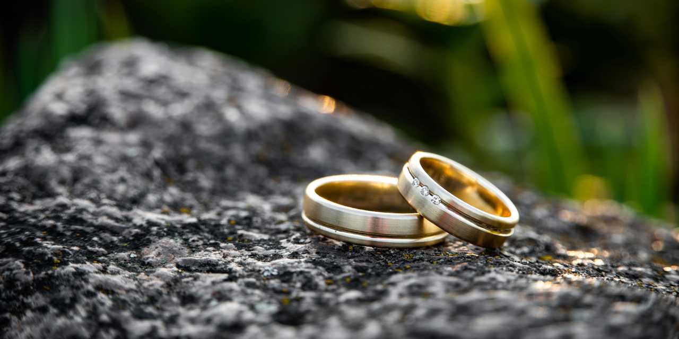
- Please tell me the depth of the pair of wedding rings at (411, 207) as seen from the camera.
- 125 mm
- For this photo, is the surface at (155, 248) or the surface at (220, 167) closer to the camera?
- the surface at (155, 248)
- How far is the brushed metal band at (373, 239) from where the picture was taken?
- 119 mm
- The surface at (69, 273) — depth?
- 104 mm
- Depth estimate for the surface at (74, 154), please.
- 137 mm
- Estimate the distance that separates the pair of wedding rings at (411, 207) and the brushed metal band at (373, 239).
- 10 mm
